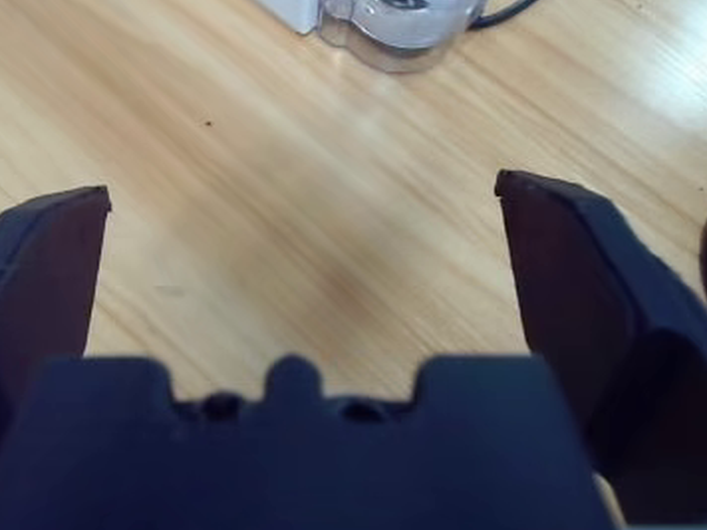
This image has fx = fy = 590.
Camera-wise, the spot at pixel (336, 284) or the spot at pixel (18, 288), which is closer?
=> spot at pixel (18, 288)
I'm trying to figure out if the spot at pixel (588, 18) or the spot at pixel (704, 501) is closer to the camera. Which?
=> spot at pixel (704, 501)
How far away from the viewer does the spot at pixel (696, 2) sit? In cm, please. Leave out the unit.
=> 35.7
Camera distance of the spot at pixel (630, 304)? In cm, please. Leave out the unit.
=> 8.3
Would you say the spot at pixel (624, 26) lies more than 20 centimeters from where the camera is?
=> yep
